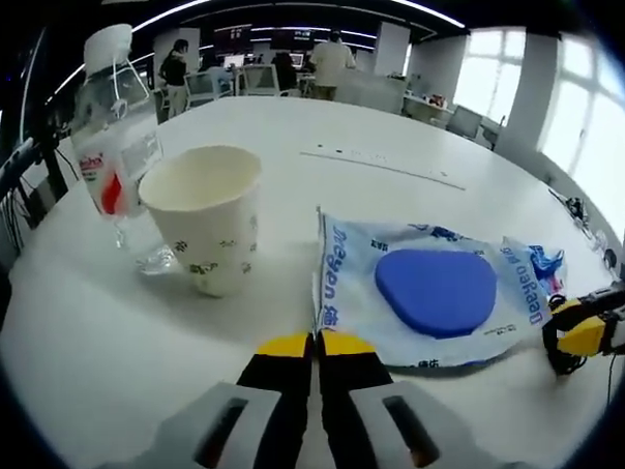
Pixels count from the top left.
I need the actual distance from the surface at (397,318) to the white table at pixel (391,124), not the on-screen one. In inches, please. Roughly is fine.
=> It's about 24in.
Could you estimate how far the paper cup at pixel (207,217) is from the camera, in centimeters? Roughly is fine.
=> I'd say 9cm.
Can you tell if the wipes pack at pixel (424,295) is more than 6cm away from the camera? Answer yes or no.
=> yes
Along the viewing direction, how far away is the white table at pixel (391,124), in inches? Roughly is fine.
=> It's roughly 23in from the lens.
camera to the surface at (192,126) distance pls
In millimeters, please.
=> 428mm.
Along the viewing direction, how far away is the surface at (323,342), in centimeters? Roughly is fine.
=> Looks like 9cm.
